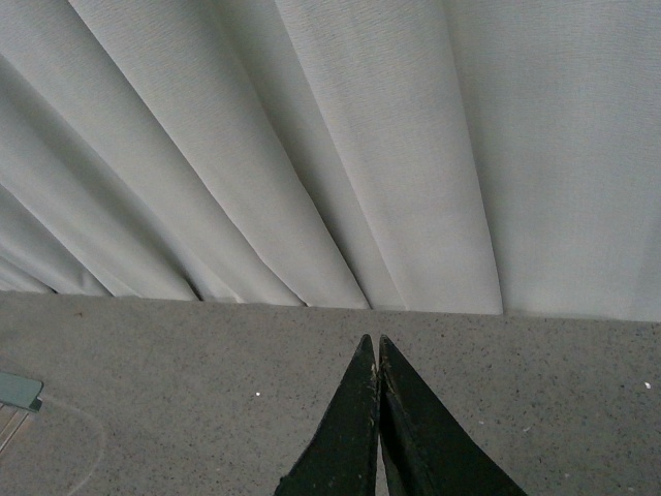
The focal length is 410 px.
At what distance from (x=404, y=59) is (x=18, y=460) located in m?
0.65

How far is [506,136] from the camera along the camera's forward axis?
0.28 meters

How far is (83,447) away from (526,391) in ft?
1.65

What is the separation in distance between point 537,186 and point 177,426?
1.432ft

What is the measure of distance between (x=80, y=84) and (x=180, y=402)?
1.149 ft

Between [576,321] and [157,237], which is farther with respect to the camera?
[157,237]

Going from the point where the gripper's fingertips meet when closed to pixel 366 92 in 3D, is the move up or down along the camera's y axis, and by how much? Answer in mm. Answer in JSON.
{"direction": "up", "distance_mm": 116}

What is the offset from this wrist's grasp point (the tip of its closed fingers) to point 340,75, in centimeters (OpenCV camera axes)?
(-0.3, -12.4, 13.4)

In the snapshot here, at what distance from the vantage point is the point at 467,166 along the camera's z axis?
11.04 inches

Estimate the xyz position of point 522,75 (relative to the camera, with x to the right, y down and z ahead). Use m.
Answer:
(0.115, -0.106, 0.245)

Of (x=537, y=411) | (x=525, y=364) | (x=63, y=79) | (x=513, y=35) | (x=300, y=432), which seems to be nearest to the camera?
(x=513, y=35)

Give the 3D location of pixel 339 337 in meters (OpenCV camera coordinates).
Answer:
(0.009, 0.093, 0.456)

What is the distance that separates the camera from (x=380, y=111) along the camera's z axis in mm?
246

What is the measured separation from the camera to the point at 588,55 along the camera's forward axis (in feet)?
0.70

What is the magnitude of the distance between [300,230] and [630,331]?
0.30m

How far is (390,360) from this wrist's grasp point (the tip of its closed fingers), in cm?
1.4

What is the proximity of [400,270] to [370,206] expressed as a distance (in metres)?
0.09

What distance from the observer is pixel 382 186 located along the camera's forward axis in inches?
11.61

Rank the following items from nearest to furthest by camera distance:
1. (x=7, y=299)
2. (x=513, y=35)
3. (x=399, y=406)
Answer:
(x=399, y=406) < (x=513, y=35) < (x=7, y=299)

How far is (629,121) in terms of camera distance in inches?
8.81

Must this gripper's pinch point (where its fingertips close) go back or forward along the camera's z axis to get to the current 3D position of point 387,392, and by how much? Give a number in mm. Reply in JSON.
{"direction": "back", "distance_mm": 20}

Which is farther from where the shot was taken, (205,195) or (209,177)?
(205,195)

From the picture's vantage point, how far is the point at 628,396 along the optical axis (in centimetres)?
31.5

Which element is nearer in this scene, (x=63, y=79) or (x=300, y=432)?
(x=63, y=79)

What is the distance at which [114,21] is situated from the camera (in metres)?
0.24

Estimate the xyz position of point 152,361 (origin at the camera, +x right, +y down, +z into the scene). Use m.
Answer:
(-0.237, 0.144, 0.544)

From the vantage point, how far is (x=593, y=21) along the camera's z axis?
201 millimetres
